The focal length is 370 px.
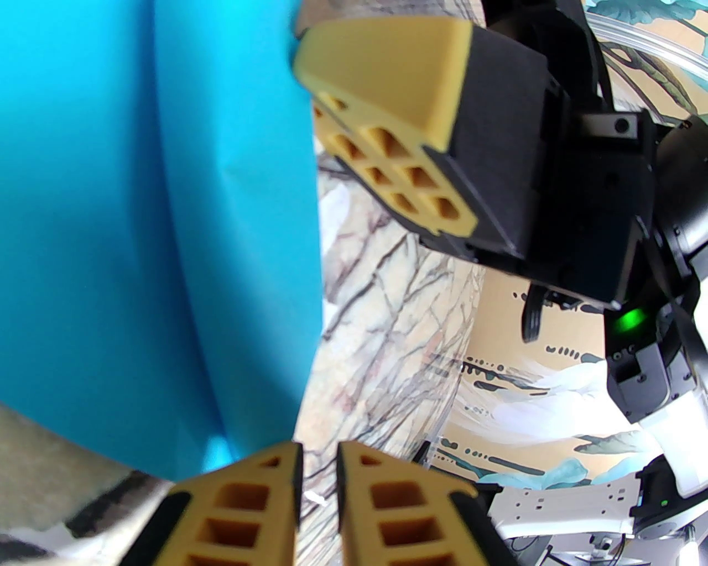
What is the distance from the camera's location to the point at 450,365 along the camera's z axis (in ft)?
1.53

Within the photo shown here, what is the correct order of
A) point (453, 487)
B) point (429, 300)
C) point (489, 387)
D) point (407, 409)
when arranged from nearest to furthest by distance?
point (453, 487) < point (429, 300) < point (407, 409) < point (489, 387)

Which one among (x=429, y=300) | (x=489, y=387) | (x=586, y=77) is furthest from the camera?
(x=489, y=387)

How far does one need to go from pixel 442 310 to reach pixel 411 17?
0.921 feet

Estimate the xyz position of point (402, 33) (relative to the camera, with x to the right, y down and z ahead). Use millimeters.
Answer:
(18, -51, 65)

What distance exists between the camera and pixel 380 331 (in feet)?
0.62

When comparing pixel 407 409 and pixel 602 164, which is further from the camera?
pixel 407 409

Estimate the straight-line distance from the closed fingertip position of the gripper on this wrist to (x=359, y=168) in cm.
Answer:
7.9

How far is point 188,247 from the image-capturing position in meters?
0.07

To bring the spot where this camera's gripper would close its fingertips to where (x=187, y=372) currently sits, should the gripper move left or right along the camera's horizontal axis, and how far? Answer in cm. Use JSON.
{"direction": "left", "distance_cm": 2.6}

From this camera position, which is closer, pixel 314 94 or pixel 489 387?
pixel 314 94

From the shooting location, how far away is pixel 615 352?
141mm

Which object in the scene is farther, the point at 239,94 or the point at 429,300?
the point at 429,300

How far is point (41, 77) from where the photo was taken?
0.04 metres

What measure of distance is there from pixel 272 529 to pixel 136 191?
66 mm

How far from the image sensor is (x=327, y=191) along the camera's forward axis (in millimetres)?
116

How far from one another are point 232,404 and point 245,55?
0.264 feet

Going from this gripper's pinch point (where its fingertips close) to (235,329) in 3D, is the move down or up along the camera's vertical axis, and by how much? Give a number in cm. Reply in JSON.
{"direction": "up", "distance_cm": 3.3}

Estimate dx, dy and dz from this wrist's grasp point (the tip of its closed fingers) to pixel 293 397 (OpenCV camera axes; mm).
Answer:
(-2, -12, 4)

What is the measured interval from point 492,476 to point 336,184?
0.84m

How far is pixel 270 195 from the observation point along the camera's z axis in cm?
7.7

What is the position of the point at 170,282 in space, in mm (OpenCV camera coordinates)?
(-31, 2, 73)

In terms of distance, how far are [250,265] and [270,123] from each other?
30 mm

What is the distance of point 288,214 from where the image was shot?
83 mm

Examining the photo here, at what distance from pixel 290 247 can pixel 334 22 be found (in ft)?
0.18

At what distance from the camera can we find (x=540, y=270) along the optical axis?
9.0 cm

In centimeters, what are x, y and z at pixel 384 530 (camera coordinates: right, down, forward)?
(1.2, 4.8, 5.4)
